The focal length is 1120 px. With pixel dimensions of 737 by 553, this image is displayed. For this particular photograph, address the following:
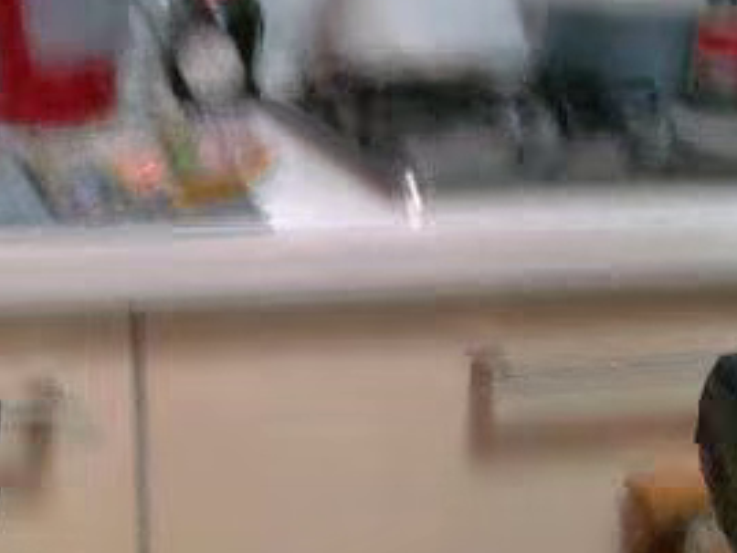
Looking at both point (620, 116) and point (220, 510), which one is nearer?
point (220, 510)

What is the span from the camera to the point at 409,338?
615mm

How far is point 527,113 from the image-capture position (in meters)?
0.858

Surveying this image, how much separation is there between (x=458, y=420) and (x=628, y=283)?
0.122 m

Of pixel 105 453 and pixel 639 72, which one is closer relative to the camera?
pixel 105 453

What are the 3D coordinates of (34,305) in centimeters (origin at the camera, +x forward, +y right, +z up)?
(54.4, -16.7, -1.4)

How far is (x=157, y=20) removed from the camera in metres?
0.967

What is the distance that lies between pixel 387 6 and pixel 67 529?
0.485 m

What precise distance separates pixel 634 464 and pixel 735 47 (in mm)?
429

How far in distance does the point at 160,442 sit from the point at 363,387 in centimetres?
11.5

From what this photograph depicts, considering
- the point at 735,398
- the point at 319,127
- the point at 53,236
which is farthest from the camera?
the point at 319,127

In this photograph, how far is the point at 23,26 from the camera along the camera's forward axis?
80.5 centimetres

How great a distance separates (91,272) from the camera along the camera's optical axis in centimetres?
54.8

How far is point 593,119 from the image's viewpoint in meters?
0.876

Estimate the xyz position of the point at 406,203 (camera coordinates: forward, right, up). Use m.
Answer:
(0.652, 0.021, 0.042)

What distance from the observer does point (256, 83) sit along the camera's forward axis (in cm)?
98.1

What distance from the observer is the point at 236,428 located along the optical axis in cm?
60.4

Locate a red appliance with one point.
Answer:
[4,12]
